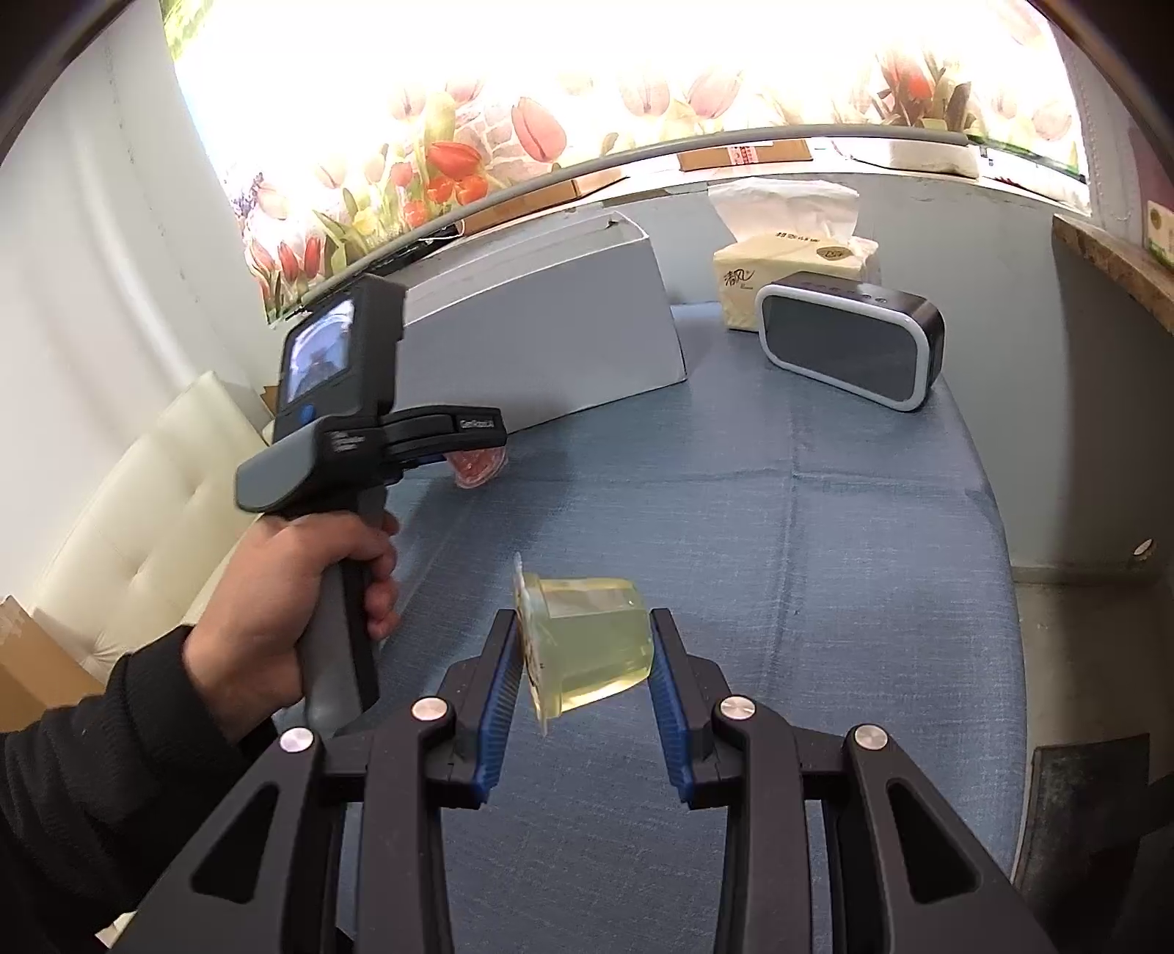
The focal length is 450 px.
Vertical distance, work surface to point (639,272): 9.5 cm.
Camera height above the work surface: 18.1 cm.
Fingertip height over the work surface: 7.1 cm.
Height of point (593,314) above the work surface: 7.5 cm.
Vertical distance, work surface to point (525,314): 9.2 cm.
